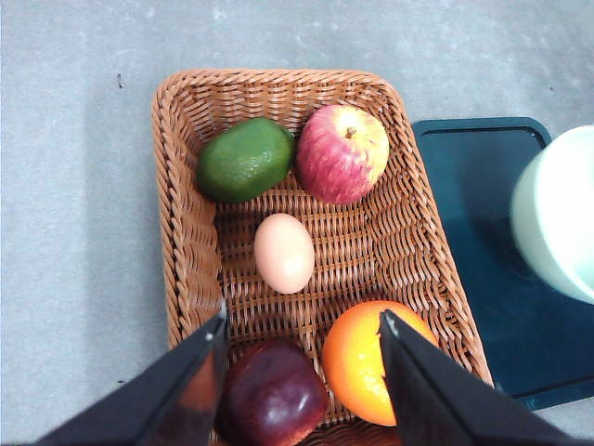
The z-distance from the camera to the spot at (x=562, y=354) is 36.3 cm.
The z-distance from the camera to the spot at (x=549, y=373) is 35.4 cm.
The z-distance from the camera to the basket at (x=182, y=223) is 28.0 cm.
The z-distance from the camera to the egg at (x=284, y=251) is 29.6 cm.
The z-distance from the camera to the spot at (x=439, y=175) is 40.8 cm.
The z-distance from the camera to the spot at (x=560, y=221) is 38.2 cm.
